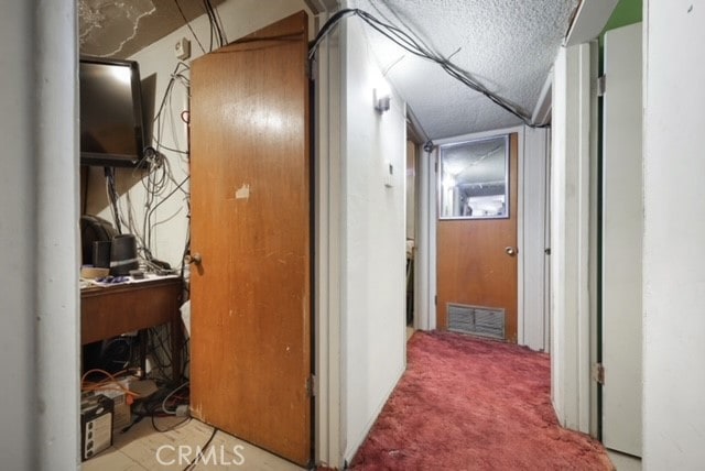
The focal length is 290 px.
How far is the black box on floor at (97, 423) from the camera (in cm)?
136.7
